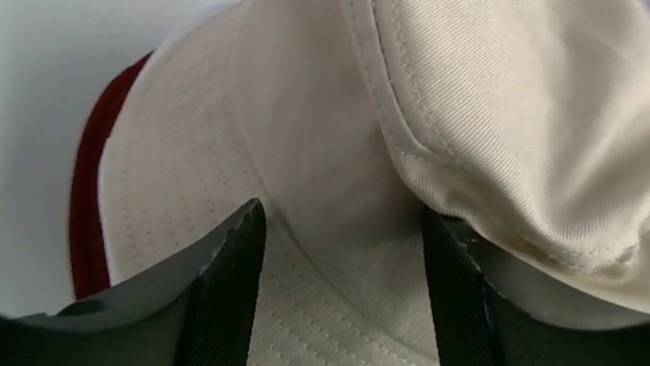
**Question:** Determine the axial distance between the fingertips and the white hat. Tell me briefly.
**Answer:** 0.5 inches.

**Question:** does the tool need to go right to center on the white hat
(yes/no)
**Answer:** yes

